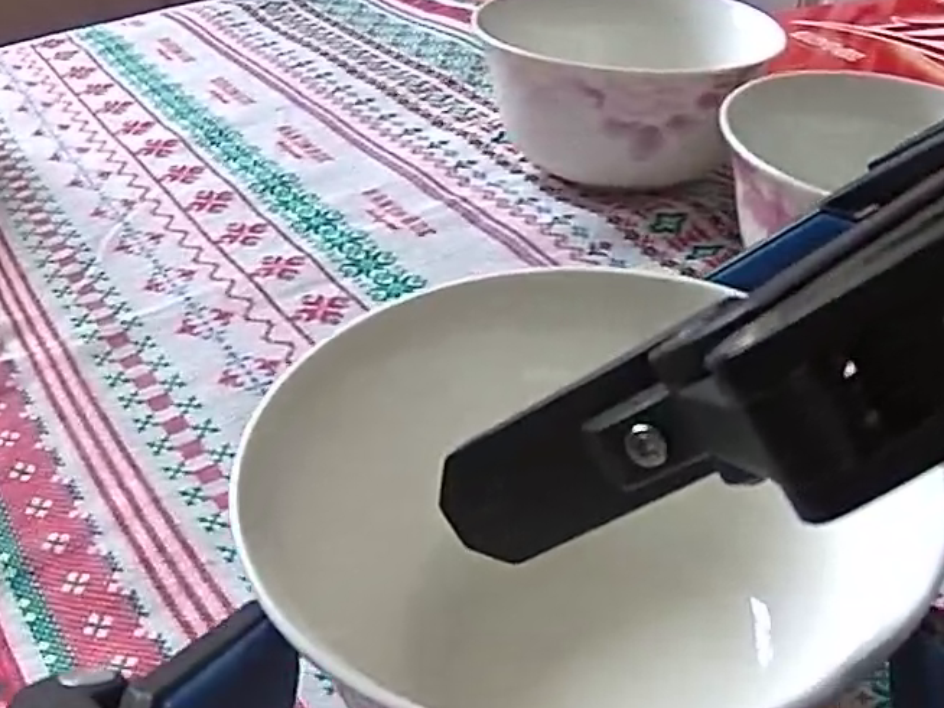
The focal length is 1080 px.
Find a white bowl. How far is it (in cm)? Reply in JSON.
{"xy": [612, 80], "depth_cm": 32.8}
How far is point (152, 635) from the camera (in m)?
0.204
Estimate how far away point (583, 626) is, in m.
0.173
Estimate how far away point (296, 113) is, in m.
0.425
